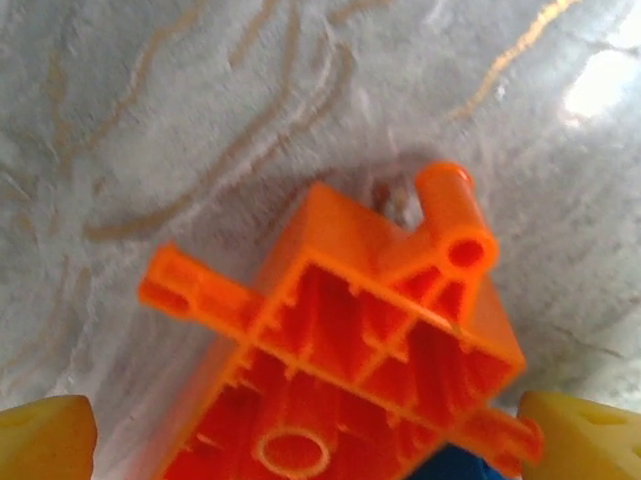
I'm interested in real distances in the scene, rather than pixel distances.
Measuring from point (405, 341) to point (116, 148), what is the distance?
51 millimetres

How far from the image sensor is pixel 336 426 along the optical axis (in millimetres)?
75

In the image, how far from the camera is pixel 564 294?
87mm

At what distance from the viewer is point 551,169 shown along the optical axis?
0.249 ft

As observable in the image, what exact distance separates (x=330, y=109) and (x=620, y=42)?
3.8cm

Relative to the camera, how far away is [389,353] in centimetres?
6.5

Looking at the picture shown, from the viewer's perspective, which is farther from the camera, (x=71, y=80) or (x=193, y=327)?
(x=193, y=327)

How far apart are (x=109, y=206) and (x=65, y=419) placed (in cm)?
3.5

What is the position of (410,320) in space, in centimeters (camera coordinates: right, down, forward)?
(1.0, 0.9, 6.1)

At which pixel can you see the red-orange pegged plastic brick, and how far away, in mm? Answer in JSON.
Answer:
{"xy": [329, 361], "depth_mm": 66}

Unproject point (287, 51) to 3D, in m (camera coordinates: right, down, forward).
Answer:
(-0.005, -0.026, 0.069)

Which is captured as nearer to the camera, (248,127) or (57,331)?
(248,127)

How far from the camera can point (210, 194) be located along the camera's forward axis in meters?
0.081

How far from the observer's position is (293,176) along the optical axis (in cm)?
7.8

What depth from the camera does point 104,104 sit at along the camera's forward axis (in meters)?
0.074

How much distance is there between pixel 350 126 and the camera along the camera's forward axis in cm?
7.4

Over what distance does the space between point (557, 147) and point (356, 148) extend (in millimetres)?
28
